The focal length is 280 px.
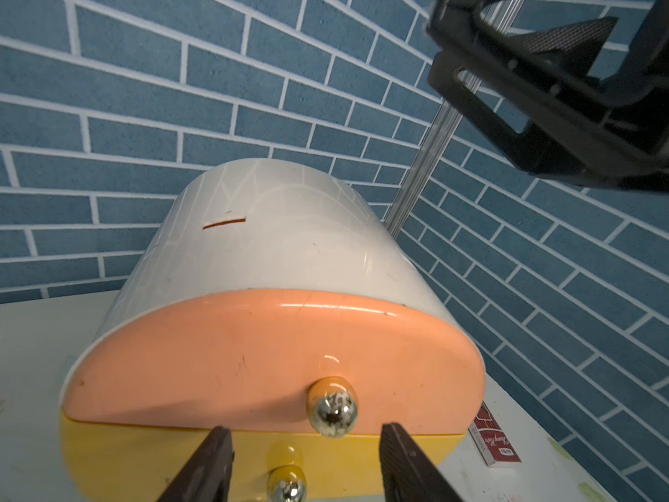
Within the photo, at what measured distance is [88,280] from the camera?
0.346 m

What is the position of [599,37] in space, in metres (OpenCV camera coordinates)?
(0.110, -0.083, 0.137)

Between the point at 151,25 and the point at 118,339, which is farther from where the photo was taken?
the point at 151,25

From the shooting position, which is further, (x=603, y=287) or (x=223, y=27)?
(x=603, y=287)

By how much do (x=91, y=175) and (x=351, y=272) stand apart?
33.4 centimetres

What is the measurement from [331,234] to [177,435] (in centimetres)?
11.8

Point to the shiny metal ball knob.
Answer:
(285, 486)

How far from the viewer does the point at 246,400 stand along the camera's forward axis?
11.9 centimetres

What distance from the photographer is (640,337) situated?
17.58 inches

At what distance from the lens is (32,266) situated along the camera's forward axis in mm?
298

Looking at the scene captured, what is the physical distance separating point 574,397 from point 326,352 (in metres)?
0.593

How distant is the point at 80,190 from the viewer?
0.957ft

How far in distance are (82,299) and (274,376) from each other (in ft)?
1.220

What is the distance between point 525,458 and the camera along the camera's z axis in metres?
0.425

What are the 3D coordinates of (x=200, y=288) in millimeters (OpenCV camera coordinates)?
(-53, 14, 105)

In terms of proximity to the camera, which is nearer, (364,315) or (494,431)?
(364,315)

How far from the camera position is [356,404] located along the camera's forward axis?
121 millimetres

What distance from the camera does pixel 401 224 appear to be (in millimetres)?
734
